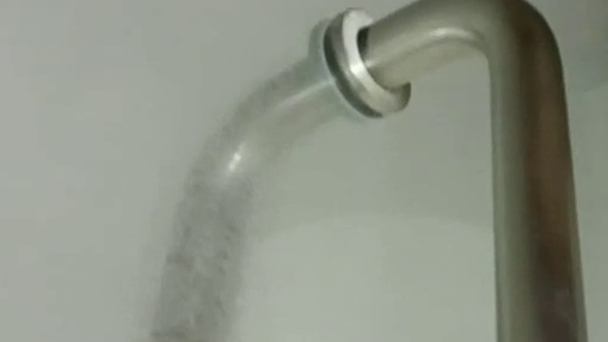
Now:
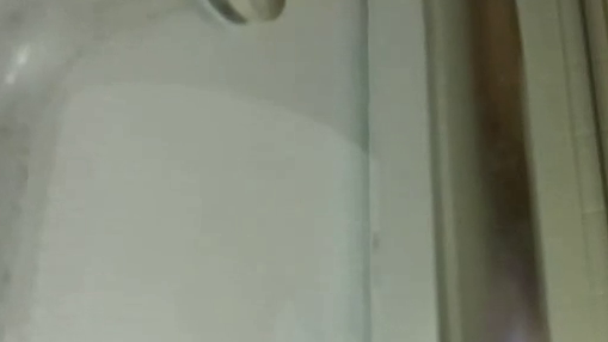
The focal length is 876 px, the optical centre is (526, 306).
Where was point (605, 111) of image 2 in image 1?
out of view
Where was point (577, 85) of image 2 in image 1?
out of view
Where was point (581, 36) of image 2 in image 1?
out of view
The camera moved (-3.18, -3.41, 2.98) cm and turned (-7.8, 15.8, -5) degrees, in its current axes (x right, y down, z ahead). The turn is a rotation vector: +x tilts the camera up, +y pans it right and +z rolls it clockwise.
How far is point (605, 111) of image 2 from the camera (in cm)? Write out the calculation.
Same point in image 1: out of view, so can't triangulate
Depth ≈ 104.1 cm
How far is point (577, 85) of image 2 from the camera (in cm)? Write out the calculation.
Same point in image 1: out of view, so can't triangulate
Depth ≈ 105.5 cm
